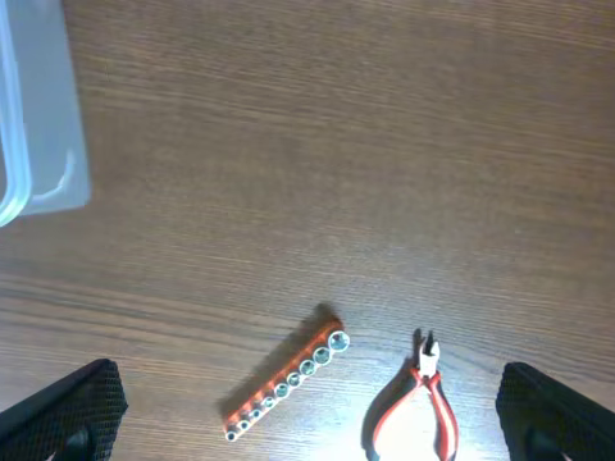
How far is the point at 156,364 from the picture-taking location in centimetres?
31.8

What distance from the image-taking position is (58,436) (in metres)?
0.072

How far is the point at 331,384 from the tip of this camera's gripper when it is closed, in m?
0.255

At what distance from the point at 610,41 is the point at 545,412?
0.377 metres

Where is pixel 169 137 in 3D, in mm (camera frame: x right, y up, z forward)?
(-102, 69, 306)

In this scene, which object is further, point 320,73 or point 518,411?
point 320,73

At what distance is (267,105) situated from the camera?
0.311 meters

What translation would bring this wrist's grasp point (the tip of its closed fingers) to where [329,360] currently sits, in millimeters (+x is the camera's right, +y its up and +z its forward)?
(17, -63, 216)

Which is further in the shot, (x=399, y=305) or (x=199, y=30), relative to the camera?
(x=399, y=305)

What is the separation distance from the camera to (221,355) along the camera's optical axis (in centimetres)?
32.2

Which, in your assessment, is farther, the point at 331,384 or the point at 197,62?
the point at 331,384

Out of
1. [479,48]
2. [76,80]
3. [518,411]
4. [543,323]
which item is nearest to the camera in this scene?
[518,411]

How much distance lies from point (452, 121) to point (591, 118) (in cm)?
11.9

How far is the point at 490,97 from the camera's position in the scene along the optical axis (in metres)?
0.328

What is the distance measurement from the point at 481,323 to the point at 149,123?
305mm

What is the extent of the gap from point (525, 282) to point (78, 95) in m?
0.376

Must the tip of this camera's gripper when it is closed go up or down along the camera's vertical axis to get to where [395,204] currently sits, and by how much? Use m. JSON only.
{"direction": "up", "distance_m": 0.055}

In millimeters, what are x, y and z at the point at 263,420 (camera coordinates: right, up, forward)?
(-35, -152, 330)

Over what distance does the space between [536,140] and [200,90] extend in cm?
26.7

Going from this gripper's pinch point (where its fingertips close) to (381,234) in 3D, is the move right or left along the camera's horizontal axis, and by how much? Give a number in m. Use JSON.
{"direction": "right", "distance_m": 0.058}

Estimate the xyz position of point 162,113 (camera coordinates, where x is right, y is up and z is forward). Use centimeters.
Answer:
(-10.7, 8.6, 30.4)

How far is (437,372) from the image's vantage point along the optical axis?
335mm

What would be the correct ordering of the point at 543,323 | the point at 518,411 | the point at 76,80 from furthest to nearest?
the point at 543,323, the point at 76,80, the point at 518,411

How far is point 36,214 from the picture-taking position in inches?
11.83

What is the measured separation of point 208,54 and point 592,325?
1.259ft

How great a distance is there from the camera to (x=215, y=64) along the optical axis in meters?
0.305

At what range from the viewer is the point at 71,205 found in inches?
11.90
